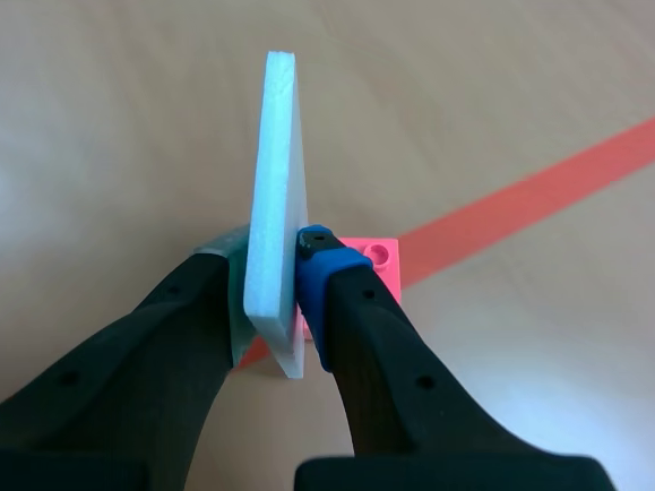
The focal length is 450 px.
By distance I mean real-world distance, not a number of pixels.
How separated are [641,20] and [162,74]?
289 millimetres

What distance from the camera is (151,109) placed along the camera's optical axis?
0.208 m

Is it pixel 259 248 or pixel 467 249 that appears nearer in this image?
pixel 259 248

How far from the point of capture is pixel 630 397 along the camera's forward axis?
170mm

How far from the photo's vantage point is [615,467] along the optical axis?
15.9cm

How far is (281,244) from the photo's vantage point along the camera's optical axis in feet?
0.302

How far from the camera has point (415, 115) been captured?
0.724 ft

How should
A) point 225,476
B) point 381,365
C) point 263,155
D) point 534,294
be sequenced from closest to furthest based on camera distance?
1. point 381,365
2. point 263,155
3. point 225,476
4. point 534,294

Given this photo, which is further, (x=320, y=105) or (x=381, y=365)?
(x=320, y=105)

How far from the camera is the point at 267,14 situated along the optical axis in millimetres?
238

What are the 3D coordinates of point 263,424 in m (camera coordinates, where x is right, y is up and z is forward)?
(-0.023, -0.064, 0.160)

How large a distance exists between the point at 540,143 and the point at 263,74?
14.5 centimetres

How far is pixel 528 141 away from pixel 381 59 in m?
0.087

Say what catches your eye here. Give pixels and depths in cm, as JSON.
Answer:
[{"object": "thin white leaf-printed card", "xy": [275, 156], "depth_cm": 9.6}]

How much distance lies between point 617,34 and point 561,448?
242 mm

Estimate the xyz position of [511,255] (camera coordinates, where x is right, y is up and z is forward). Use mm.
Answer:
(80, -4, 192)

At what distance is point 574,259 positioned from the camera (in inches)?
7.67

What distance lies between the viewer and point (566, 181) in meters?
0.211
